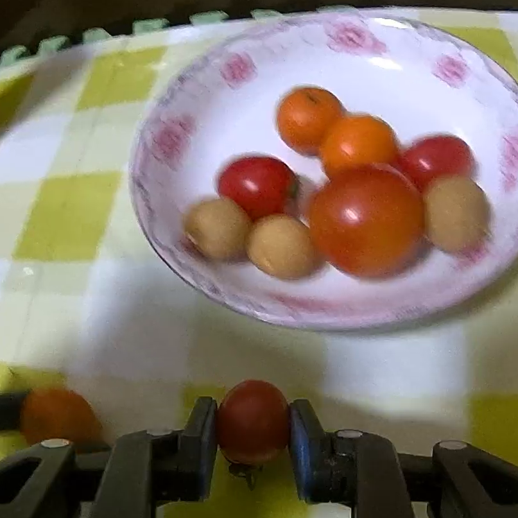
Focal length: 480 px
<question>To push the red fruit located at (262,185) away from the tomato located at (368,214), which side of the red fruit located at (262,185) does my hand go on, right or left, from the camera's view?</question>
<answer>right</answer>
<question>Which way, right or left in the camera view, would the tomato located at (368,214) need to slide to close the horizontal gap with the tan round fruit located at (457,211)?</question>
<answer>right</answer>
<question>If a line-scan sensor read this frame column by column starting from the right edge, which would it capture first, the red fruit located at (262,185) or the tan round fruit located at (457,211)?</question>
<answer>the tan round fruit</answer>
